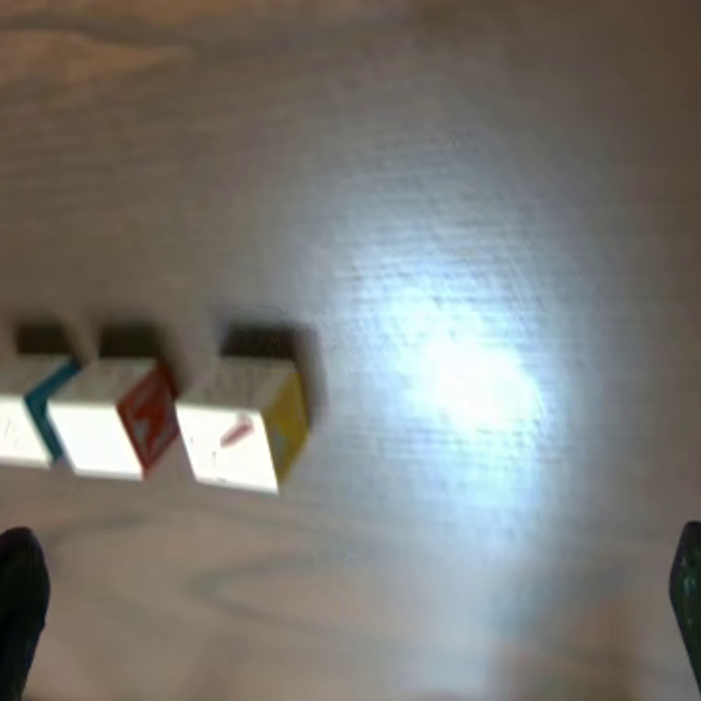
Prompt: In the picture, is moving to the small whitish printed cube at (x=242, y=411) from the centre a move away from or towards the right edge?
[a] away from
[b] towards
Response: a

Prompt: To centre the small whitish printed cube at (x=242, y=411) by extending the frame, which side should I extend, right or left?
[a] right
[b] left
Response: b

